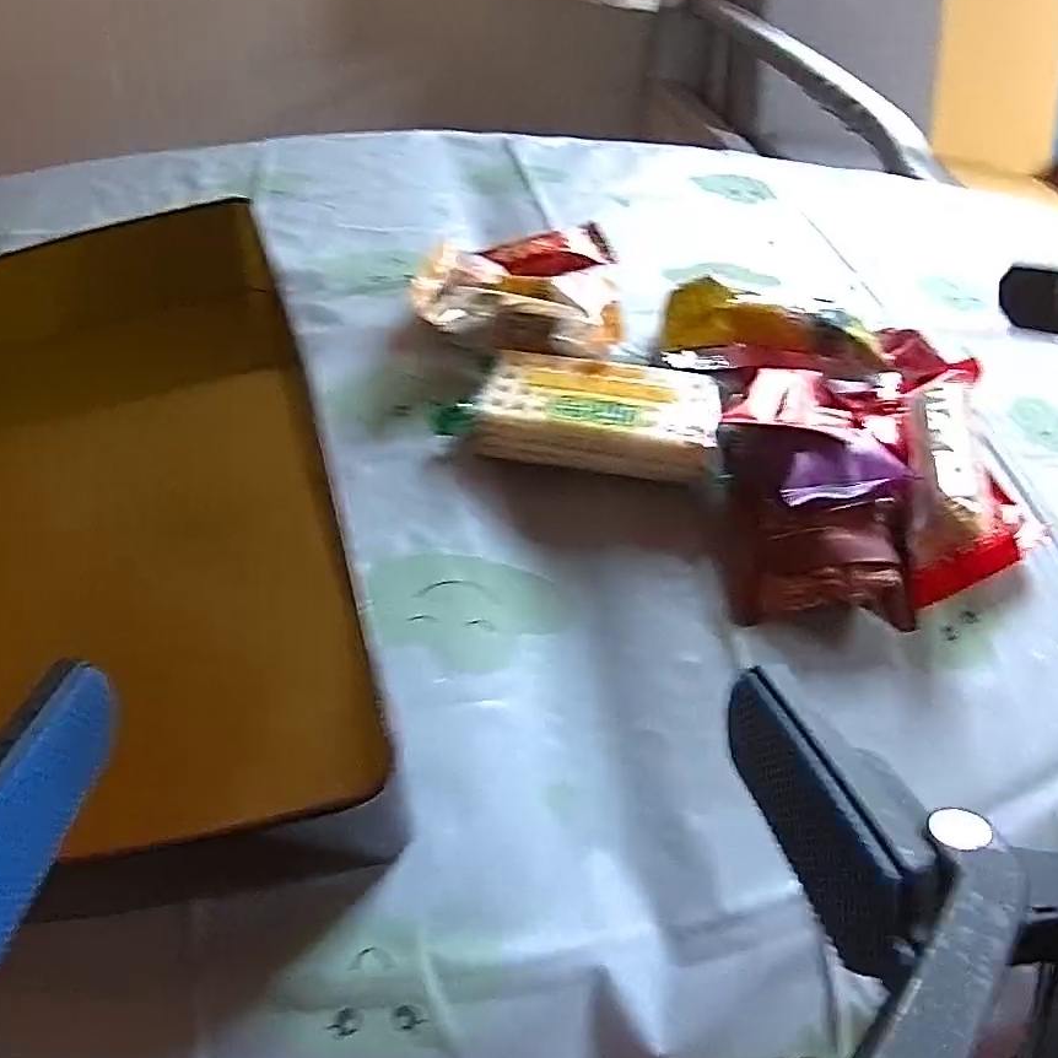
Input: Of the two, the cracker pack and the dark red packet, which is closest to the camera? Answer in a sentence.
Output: Of the cracker pack and the dark red packet, the camera is closer to the dark red packet.
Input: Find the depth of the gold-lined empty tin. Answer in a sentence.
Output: Judging by eye, the gold-lined empty tin is 262 mm from the camera.
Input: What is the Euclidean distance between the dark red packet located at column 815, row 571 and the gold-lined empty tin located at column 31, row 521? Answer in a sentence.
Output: Measured in 3D, the distance from the dark red packet to the gold-lined empty tin is 281 mm.
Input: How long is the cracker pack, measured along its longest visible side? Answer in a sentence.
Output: The longest visible dimension of the cracker pack is 89 mm.
